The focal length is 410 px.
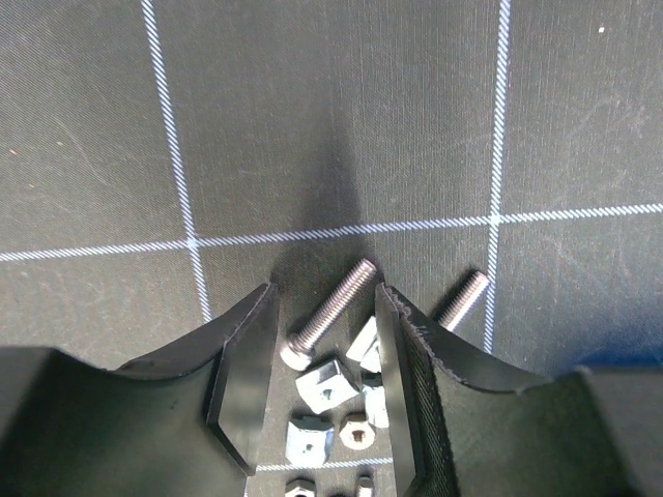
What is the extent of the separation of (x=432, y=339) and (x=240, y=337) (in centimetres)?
4.4

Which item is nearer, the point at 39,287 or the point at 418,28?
the point at 418,28

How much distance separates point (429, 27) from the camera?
12.4 cm

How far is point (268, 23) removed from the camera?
12.4 centimetres

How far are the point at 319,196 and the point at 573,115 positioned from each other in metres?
0.088

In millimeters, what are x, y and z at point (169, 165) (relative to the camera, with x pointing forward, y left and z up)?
(138, 56, 28)

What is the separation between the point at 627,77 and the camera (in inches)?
5.04

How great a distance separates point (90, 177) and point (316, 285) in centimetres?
8.8

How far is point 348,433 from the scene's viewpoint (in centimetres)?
16.9

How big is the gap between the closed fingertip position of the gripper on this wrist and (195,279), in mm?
49

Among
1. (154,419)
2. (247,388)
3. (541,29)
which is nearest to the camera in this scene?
(154,419)

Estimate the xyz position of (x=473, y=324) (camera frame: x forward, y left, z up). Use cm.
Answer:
(15.6, -5.4, -3.0)

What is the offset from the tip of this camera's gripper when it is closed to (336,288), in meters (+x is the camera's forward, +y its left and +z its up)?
(0.003, -0.004, 0.003)

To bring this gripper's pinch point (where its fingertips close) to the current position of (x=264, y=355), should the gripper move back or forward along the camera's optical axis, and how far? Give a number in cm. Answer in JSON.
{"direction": "back", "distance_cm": 3.1}

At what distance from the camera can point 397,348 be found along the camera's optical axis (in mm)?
102

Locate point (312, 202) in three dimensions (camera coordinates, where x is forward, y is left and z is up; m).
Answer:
(0.142, 0.007, 0.016)

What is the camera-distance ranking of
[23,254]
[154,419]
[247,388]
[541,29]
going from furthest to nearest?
[23,254]
[541,29]
[247,388]
[154,419]

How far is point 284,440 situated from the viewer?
6.91 inches

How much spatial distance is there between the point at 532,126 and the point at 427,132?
3.5cm

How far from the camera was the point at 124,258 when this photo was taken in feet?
0.489

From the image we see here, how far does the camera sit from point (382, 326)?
0.133 meters

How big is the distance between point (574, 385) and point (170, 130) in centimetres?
13.5

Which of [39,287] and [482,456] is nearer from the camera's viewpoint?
[482,456]

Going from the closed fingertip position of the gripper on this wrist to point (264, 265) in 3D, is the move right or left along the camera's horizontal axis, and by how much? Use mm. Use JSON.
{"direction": "left", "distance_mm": 22}

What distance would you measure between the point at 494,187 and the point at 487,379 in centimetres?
9.0

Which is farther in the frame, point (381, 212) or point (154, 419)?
point (381, 212)

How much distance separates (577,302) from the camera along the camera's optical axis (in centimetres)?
15.3
